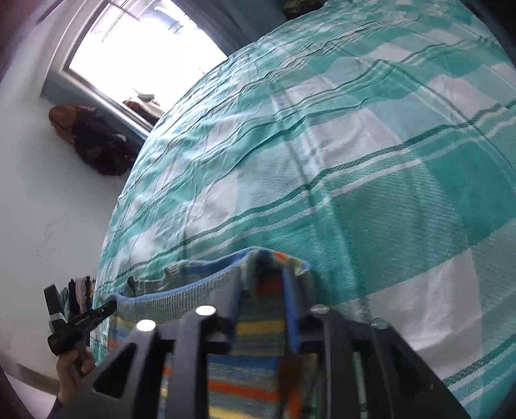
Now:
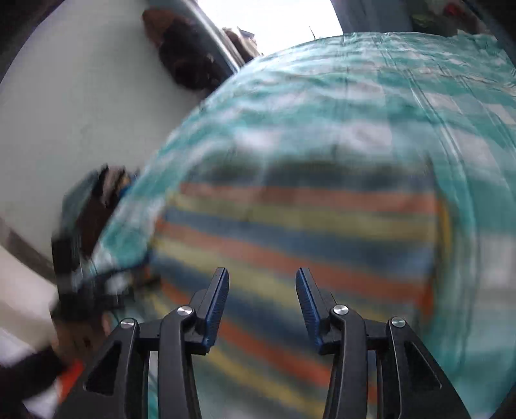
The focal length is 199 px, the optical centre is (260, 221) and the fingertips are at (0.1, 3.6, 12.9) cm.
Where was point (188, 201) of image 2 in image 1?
[121, 321]
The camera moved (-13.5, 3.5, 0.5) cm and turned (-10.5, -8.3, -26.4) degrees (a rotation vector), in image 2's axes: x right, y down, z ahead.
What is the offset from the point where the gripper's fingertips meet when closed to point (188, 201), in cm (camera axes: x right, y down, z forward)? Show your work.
In image 1: (121, 321)
Lens distortion: too large to triangulate
Estimated depth ≈ 30.4 cm
Right of the camera ≈ -11.5 cm
Down from the camera ≈ -3.3 cm
Offset = (right, down, depth) - fingertips = (-11.5, -3.3, 30.4) - (0.1, 3.6, 12.9) = (-11.6, -6.9, 17.5) cm
Between the fingers? no
